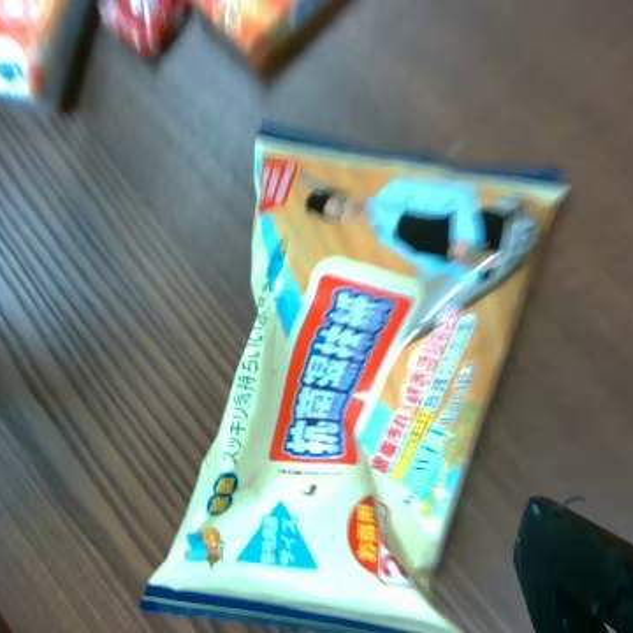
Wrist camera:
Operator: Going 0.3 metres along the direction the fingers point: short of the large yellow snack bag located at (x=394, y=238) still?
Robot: no
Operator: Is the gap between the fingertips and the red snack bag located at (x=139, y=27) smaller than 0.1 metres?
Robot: no
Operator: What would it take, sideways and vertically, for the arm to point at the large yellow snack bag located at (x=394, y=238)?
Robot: 0.061 metres right; 0.003 metres up
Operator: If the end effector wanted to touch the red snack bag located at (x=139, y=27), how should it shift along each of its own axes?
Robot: 0.056 metres left; 0.085 metres up; 0.262 metres forward
